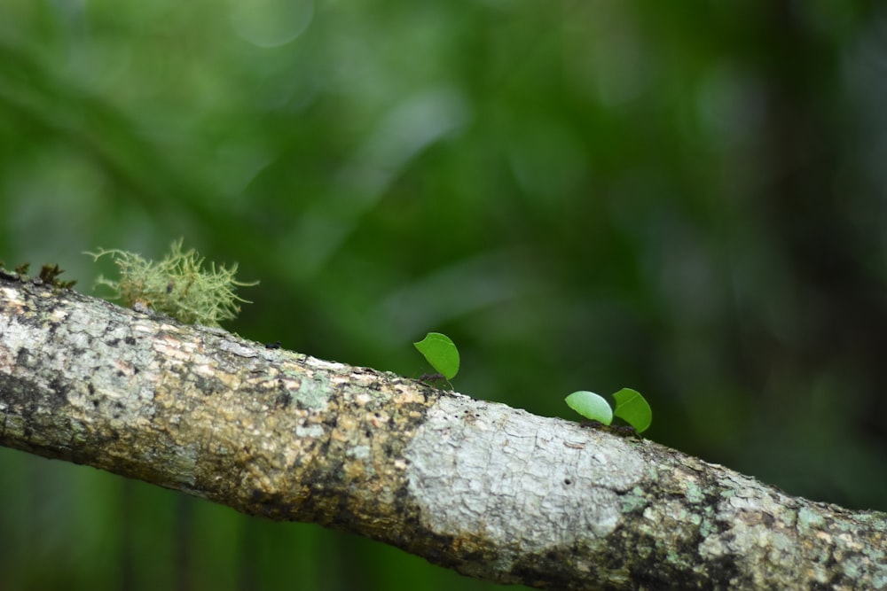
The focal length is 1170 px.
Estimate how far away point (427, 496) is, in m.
0.30
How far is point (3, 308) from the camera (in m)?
0.31
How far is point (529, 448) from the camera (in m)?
0.31
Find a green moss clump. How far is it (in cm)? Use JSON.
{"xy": [175, 285], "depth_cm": 35.6}
